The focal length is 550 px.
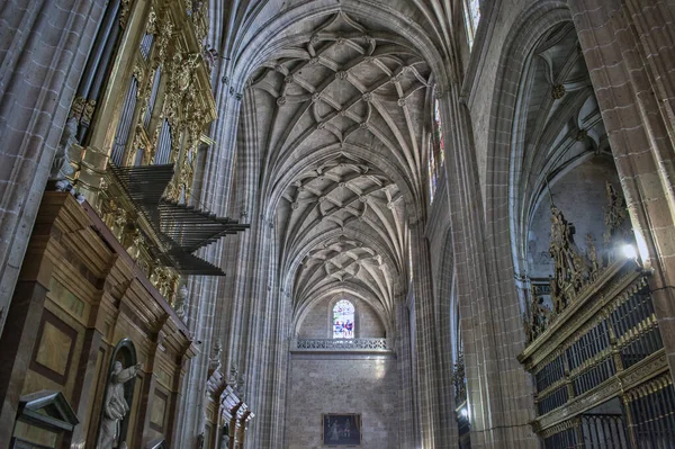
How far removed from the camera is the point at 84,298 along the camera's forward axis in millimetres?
4852

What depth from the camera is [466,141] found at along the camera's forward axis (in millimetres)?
11852

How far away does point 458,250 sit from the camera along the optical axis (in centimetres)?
1194

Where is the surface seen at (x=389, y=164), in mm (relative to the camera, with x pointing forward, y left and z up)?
(19953, -1901, 2167)

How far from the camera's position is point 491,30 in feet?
34.3

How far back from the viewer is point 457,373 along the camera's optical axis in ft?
47.8

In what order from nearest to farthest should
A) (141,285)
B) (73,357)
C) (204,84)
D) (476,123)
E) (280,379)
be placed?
(73,357), (141,285), (204,84), (476,123), (280,379)

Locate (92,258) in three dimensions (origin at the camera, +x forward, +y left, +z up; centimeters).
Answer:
(489, 218, -30)

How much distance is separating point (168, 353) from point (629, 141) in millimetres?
5825

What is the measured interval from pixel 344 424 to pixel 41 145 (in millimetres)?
25007

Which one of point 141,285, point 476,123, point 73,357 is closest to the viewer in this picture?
point 73,357

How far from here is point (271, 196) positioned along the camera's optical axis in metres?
19.4

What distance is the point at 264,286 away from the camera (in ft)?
63.8

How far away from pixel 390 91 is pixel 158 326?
45.6ft

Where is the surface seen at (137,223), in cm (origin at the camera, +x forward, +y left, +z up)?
(619, 225, 1)

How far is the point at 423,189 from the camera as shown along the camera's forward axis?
19.2 m

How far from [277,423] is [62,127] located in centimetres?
1762

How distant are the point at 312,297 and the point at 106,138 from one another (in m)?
25.5

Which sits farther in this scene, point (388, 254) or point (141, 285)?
point (388, 254)

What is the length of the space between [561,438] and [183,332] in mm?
5387

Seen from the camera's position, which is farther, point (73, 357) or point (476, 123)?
point (476, 123)

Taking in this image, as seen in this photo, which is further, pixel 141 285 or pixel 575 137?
pixel 575 137

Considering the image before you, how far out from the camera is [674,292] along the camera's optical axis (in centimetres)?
452
